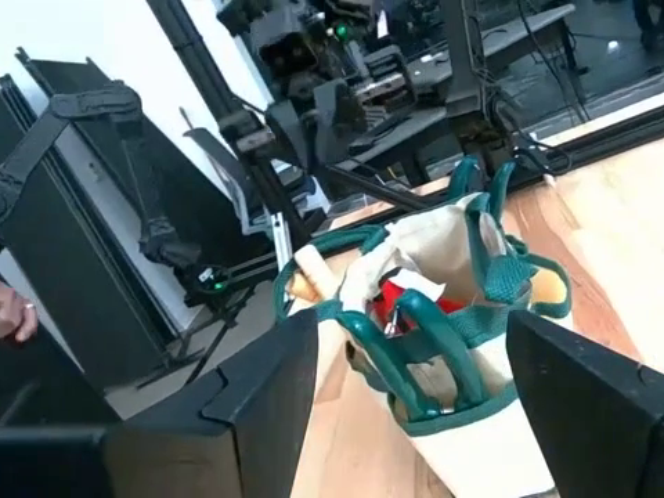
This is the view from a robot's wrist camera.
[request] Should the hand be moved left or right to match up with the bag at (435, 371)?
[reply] Right, I think.
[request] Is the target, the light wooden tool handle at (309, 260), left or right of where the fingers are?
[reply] Left, that's it.
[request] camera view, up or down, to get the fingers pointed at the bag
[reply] Down, in the camera frame.
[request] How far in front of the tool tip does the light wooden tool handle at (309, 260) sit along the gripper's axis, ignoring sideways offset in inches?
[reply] Looks like 7.8 inches.
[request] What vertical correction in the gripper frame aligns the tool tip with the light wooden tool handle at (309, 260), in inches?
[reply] Move the gripper 2.5 inches down.
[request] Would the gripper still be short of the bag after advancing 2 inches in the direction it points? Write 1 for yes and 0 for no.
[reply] 1
